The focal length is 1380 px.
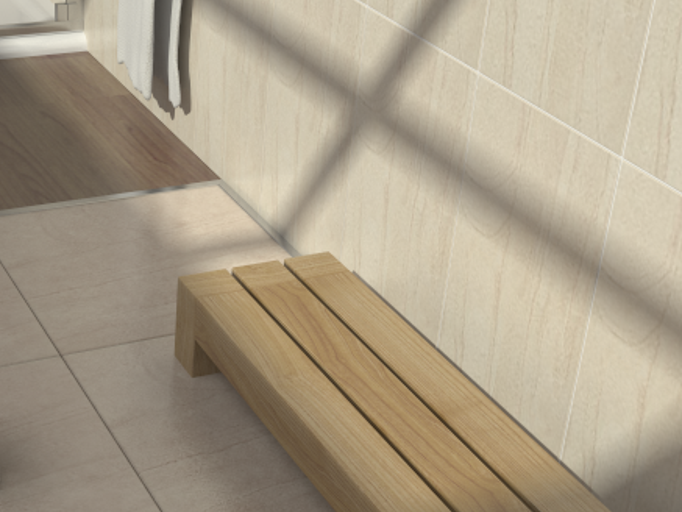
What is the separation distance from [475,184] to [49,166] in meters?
1.07

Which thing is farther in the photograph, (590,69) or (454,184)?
(454,184)

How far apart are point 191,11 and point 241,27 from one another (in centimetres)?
23

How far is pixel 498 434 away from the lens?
1788 millimetres

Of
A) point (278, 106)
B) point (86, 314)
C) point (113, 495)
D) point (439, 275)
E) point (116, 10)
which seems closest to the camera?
point (113, 495)

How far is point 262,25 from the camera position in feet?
8.10

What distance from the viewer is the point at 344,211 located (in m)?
2.31

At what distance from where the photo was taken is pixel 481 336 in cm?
201

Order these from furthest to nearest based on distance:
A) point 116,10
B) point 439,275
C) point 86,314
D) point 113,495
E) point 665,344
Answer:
1. point 116,10
2. point 86,314
3. point 439,275
4. point 113,495
5. point 665,344

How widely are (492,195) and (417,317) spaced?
0.30 metres

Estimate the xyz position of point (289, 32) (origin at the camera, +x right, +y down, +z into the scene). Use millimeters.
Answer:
(-89, -386, 2381)

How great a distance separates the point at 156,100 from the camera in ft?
9.74

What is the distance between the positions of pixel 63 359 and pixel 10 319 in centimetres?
14

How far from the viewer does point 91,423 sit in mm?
1951

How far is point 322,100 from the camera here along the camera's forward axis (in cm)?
232

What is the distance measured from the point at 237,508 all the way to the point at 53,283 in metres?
0.66

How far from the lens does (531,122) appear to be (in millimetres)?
1829

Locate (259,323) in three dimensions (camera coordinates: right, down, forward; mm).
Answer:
(-116, 97, 1973)

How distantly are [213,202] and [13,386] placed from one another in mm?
728

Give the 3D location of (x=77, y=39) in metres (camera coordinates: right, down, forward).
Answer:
(-0.64, -0.52, 3.30)

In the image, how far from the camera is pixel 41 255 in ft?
7.81

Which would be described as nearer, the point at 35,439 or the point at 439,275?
the point at 35,439

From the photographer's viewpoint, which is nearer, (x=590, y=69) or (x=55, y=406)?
(x=590, y=69)
